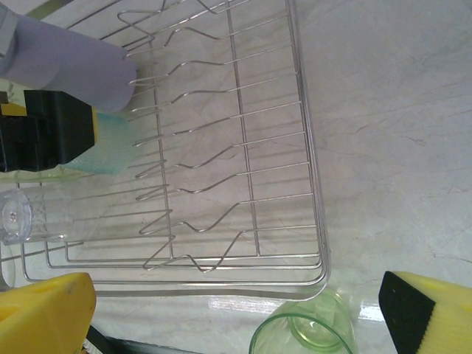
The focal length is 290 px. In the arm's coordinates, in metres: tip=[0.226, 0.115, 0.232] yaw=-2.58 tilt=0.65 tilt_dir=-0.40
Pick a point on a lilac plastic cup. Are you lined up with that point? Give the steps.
Lilac plastic cup: pixel (70, 62)
Spot straight below the gripper: (323, 223)
Error right in the image: about -0.229 m
Error up in the image: about 0.166 m
Image right, in the arm's axes = (cos(yaw), sin(yaw)) = (cos(-2.58), sin(-2.58)) = (-0.846, -0.533)
Image up, in the arm's axes = (-sin(yaw), cos(yaw)) = (0.533, -0.846)
Move = error right * image right + error up * image up = -0.229 * (-0.846, -0.533) + 0.166 * (0.533, -0.846) = (0.282, -0.018) m
New position = tip + move = (0.226, 0.115) + (0.282, -0.018) = (0.508, 0.097) m
Distance to move = sqrt(0.282^2 + (-0.018)^2) = 0.283 m
Lined up (within 0.02 m)? 0.283 >= 0.02, so no
